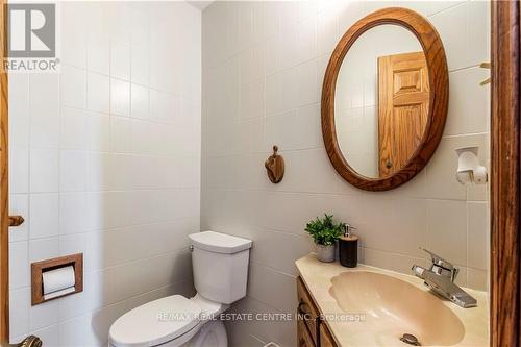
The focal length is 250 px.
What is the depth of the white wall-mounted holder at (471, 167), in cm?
62.0
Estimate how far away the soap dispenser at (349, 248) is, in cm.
101.0
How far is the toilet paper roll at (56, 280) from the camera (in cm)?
116.7
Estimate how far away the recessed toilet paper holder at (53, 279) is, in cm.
116.8
